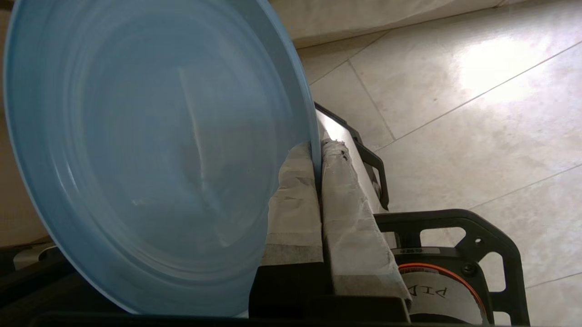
Operator: What's the as-the-crow-flies distance from the spot at x=225, y=141 to the spot at x=134, y=203, in cm? Reply in plain English.
Robot: My estimate is 8.1 centimetres.
Operator: How far apart, point to point, are the spot at x=191, y=27 and the spot at x=165, y=106, in cm? Reply in plain English.
Robot: Approximately 5.2 centimetres.
Operator: Based on this photo, what's the distance between the spot at x=397, y=74 and the spot at x=358, y=88, in cm? Reply in plain English.
Robot: I'd say 13.5 centimetres.
Operator: What's the difference between how far the spot at x=320, y=53 is and how far the spot at x=134, y=203 is from the camera, in cm? Reply in plain English.
Robot: The spot at x=320, y=53 is 84.1 centimetres farther back.
Operator: Does the spot at x=397, y=74 sit beyond the 56 centimetres mark from the camera?
Robot: yes
Operator: Depth to the spot at x=358, y=88, please. Measure in cm. Reply in plain English.
Robot: 102.4 centimetres.
